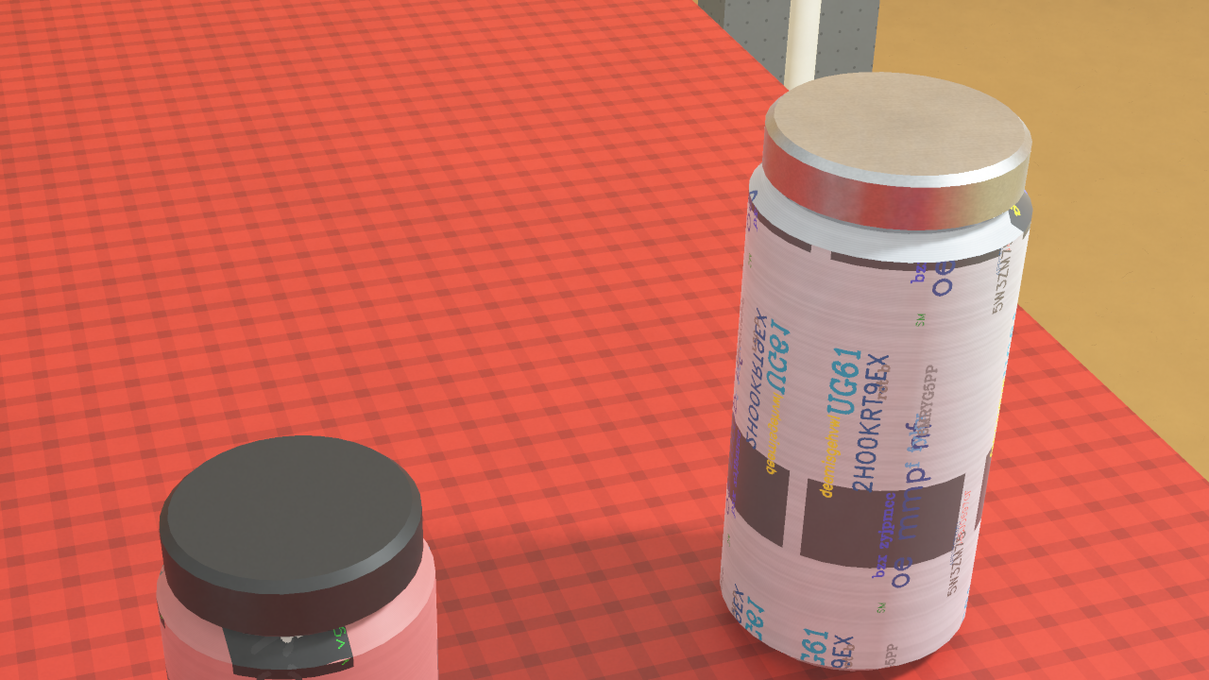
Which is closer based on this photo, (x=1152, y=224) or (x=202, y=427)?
(x=202, y=427)

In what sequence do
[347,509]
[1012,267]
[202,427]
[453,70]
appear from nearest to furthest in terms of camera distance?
[347,509] < [1012,267] < [202,427] < [453,70]

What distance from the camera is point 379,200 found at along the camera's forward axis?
71.8 cm

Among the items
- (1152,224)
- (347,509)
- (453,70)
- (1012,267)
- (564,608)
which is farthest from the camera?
(1152,224)

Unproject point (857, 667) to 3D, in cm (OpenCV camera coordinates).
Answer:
(6.8, 8.7, 47.7)

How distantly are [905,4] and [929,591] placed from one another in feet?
7.41

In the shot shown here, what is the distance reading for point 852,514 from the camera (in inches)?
17.76

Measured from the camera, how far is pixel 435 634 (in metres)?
0.40

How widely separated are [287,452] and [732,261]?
0.31 m

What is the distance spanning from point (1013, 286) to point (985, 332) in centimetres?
1.4

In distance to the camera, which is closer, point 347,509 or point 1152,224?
point 347,509

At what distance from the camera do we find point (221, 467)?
1.298 feet

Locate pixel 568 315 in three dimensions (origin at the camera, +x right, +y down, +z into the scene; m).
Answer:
(-0.013, -0.009, 0.644)

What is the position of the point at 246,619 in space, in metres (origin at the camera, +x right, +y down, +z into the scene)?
(-0.073, 0.057, 0.366)

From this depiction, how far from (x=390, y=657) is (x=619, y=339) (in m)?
0.26

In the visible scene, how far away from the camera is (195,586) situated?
1.207ft

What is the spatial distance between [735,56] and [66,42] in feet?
1.05

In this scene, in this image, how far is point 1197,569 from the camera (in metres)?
0.53

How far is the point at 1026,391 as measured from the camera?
1.995ft

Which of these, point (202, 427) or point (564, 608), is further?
point (202, 427)

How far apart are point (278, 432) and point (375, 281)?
0.333 ft

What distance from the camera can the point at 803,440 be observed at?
0.45 m

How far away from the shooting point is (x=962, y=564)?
47.5 cm
